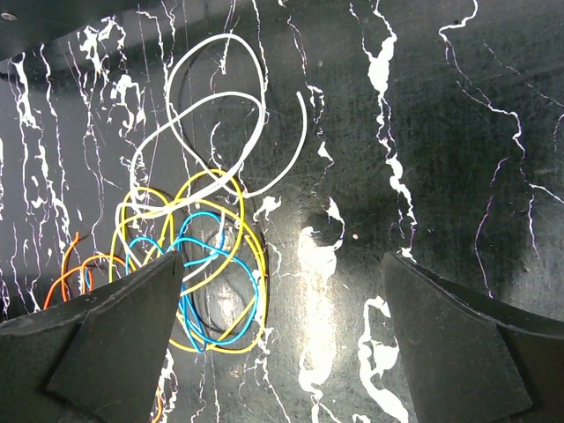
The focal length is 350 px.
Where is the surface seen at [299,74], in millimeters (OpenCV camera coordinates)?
(8, -81, 198)

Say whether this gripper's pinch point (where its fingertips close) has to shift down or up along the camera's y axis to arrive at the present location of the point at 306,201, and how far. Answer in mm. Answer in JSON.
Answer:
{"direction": "up", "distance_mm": 28}

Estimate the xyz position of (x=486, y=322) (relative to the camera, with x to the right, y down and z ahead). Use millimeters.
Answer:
(44, 23, 74)

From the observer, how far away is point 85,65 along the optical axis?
275 mm

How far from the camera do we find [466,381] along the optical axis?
0.080m

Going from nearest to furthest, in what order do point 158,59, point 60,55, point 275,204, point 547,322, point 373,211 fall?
point 547,322 < point 373,211 < point 275,204 < point 158,59 < point 60,55

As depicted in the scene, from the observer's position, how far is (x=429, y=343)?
10.1 centimetres

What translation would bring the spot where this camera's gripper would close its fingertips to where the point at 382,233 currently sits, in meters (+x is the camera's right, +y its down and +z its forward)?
(0.054, -0.009, 0.037)

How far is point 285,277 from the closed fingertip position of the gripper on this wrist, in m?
0.067

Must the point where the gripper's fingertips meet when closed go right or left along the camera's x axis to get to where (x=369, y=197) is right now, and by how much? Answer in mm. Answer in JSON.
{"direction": "right", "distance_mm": 47}

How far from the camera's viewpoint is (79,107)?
11.10 inches

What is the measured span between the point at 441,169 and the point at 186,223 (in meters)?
0.165

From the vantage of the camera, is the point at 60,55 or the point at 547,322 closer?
the point at 547,322

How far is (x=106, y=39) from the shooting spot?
263 mm

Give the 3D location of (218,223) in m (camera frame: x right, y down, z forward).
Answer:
(-0.045, 0.005, 0.231)

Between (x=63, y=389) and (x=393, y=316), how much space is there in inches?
4.27

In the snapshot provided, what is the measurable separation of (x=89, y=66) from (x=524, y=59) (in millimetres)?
294

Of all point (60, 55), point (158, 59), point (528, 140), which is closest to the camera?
point (528, 140)

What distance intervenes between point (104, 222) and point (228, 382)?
16.1cm

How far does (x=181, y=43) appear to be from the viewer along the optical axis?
0.762ft

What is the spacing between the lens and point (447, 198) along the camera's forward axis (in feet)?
0.560

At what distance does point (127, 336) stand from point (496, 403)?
0.092m

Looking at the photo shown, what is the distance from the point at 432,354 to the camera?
0.324ft

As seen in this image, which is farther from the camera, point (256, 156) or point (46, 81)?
point (46, 81)

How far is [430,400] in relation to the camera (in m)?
0.100

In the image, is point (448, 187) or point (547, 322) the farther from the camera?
point (448, 187)

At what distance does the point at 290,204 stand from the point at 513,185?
0.374 feet
